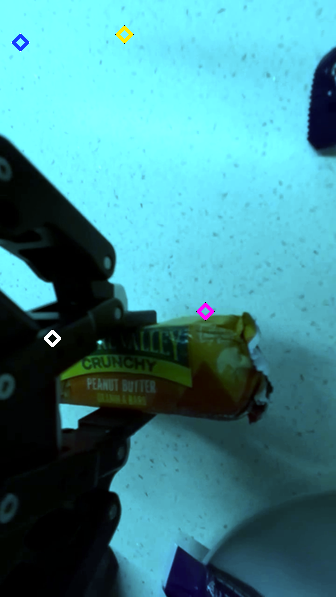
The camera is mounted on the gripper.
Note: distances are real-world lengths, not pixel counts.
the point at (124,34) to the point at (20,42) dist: 8.9 centimeters
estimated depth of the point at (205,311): 19.8 centimeters
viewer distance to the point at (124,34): 20.5 centimeters
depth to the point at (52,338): 8.4 centimeters
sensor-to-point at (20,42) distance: 24.0 centimeters
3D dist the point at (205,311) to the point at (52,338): 12.4 centimeters
